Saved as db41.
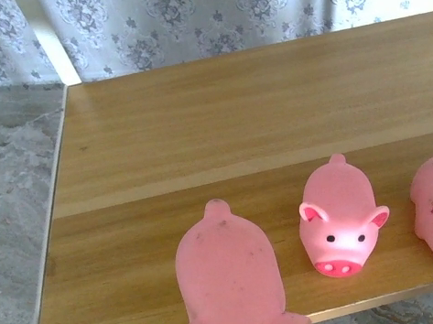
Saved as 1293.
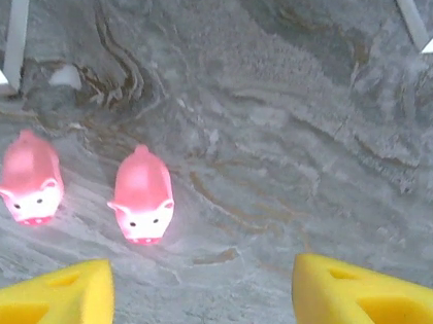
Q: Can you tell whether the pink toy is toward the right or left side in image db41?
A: right
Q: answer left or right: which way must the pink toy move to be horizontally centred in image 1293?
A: right
